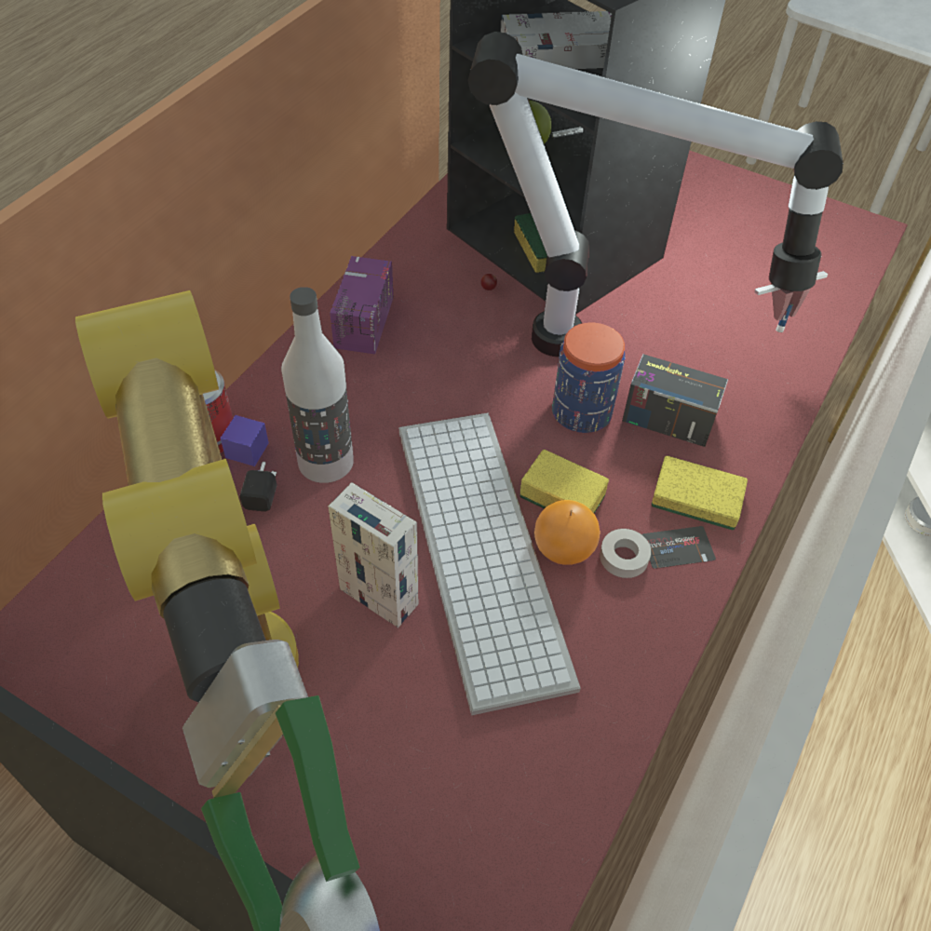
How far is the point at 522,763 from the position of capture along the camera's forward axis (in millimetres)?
1076

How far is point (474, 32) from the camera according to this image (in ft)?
4.605

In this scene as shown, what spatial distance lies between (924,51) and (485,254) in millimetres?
1472

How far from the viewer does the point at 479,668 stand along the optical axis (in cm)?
112.8

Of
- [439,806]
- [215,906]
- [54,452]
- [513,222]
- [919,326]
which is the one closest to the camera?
[919,326]

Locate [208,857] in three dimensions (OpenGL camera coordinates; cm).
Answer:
(-24.5, -37.3, -91.8)

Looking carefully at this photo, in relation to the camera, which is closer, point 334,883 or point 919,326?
point 334,883

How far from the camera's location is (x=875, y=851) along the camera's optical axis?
5.317ft

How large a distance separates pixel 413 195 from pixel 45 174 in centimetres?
122.5

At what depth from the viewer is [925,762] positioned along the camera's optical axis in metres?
1.718

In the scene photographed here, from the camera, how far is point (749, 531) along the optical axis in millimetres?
1279

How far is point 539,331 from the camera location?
1.452 metres

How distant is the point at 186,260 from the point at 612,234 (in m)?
0.670

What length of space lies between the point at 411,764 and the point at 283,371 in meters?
0.486

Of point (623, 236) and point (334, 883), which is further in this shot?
point (623, 236)

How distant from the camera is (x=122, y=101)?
2941mm

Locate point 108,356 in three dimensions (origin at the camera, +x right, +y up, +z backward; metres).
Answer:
(-0.300, 0.092, -0.812)

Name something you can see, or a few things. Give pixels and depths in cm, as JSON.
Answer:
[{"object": "box", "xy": [375, 554], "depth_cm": 107.5}, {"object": "charger", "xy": [258, 490], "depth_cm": 125.4}]
